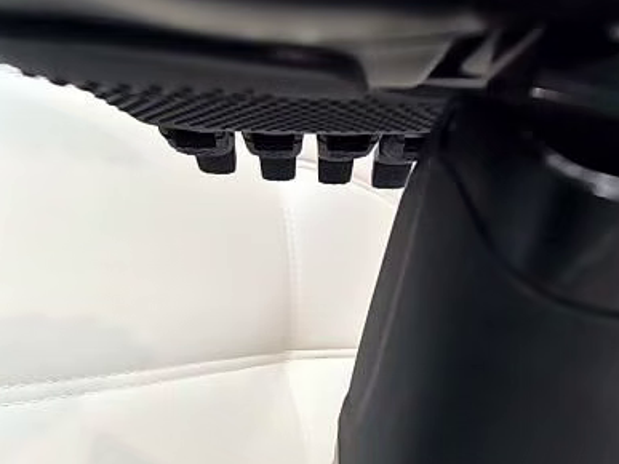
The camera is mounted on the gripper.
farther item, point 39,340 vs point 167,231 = point 167,231
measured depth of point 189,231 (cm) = 35.0
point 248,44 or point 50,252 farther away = point 50,252
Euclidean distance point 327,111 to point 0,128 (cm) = 27.7
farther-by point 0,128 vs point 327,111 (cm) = 20.8
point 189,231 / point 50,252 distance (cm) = 9.4
